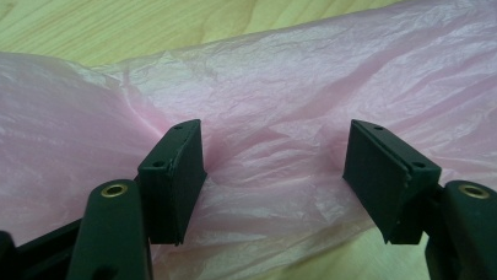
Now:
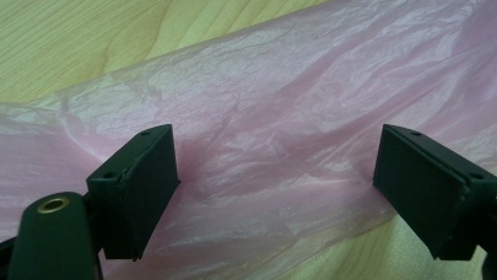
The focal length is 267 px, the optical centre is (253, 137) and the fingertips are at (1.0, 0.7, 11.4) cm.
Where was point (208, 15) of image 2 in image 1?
[297, 5]
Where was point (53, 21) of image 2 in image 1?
out of view
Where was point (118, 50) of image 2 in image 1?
[214, 27]
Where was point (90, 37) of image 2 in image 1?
[187, 12]
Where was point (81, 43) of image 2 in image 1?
[179, 17]
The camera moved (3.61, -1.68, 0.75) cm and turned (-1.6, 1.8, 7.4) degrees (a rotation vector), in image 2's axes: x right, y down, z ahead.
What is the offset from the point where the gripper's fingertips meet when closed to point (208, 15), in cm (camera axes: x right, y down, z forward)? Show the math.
Same point in image 1: (297, 5)
Lens distortion: small
Without the rotation = (297, 5) rotated by (1.6, -1.8, -7.4) degrees = (271, -8)
Disparity in x = 271 - 208 = 63 px
Pixels from centre = 271 - 253 = 18 px
Depth = (focal length · move right - pixels from centre · move ahead) / disparity = (267 · 3.61 - 18 · 0.75) / 63 = (963.87 - 13.5) / 63 = 950.37 / 63 = 15.1 cm
Right of the camera = (x - centre x) · depth / focal length = (208 - 253) · 15.1 / 267 = -2.5 cm
Down from the camera = (y - centre y) · depth / focal length = (15 - 137) · 15.1 / 267 = -6.9 cm
From the fingertips = (right, down, depth) - fingertips = (-2.5, -6.9, 15.1) - (1.0, 0.7, 11.4) = (-3.5, -7.6, 3.7) cm
Would the fingertips close on that exact spot? no
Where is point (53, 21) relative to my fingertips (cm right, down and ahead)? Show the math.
Same point in image 1: out of view, so can't triangulate
Depth by eye ≈ 15.1 cm
Right of the camera ≈ -11.5 cm
Down from the camera ≈ -6.7 cm
From the fingertips = (right, down, depth) - fingertips = (-11.5, -6.7, 15.1) - (1.0, 0.7, 11.4) = (-12.5, -7.4, 3.7) cm
Would the fingertips close on that exact spot? no
